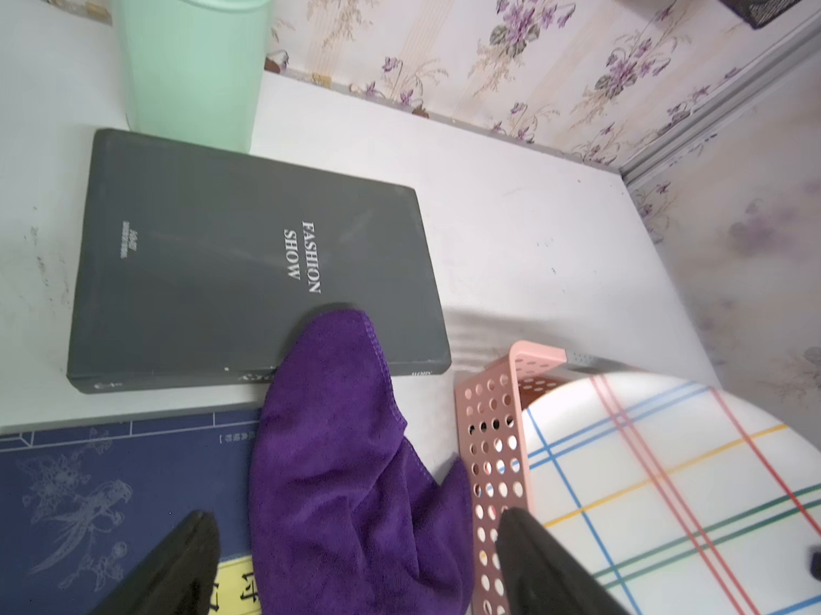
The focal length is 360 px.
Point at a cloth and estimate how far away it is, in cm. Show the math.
Location: (337, 449)
Edge pixels: (248, 483), (467, 476)
Size in the image = √((467 − 248)² + (483 − 476)²) = 219 px
Real size ≈ 17.2 cm
Distance = focal length × real size / size in the image = 360 × 17.2 / 219 = 28.3 cm
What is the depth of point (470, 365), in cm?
37.3
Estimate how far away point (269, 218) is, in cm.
29.1
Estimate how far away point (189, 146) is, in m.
0.282
